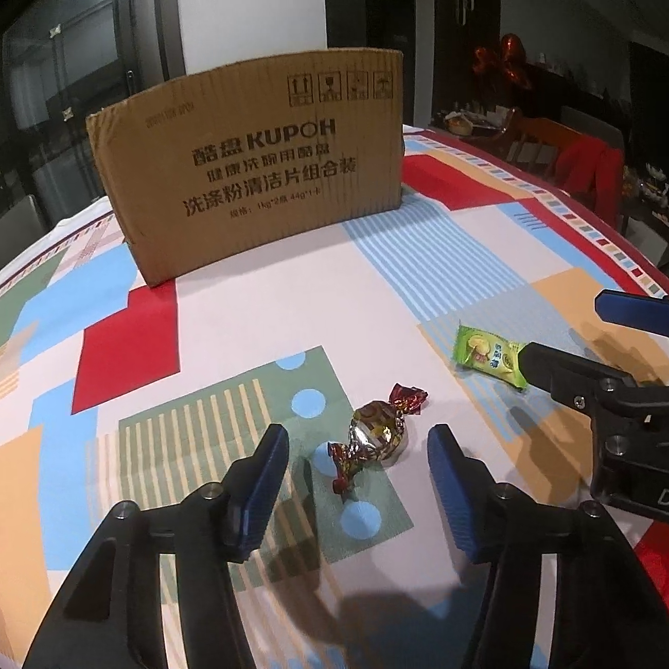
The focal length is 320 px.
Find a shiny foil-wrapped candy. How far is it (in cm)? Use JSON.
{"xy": [376, 426], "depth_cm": 12.8}
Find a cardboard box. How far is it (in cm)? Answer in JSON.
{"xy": [216, 163], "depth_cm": 17.1}
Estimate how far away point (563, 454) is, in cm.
13.0
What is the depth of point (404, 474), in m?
0.131
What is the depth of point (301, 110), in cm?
16.9
